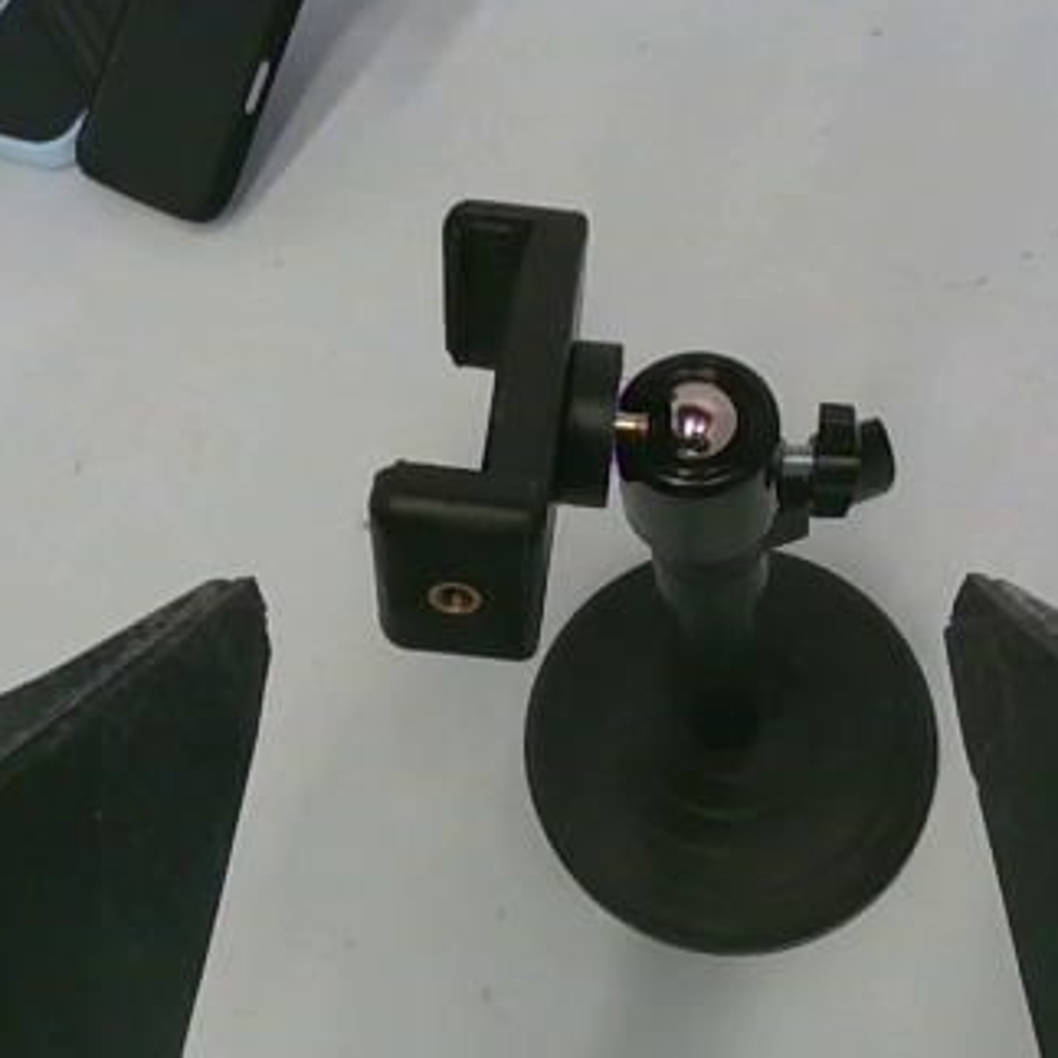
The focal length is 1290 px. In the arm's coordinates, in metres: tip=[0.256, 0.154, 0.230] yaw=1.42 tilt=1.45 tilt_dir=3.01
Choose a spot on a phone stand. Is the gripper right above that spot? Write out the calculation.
Phone stand: pixel (735, 751)
Going straight down, the gripper lands at: (712, 968)
Gap right in the picture: about 0.009 m
Gap up in the picture: about 0.053 m
Picture right, in the arm's axes = (cos(yaw), sin(yaw)) = (cos(1.42), sin(1.42)) = (0.150, 0.989)
Picture up, in the arm's axes = (-sin(yaw), cos(yaw)) = (-0.989, 0.150)
Move = gap right * picture right + gap up * picture up = 0.009 * (0.150, 0.989) + 0.053 * (-0.989, 0.150) = (-0.051, 0.017) m
New position = tip + move = (0.256, 0.154) + (-0.051, 0.017) = (0.205, 0.171) m
Distance to move = sqrt((-0.051)^2 + 0.017^2) = 0.054 m
Lined up (within 0.02 m)? 0.054 >= 0.02, so no
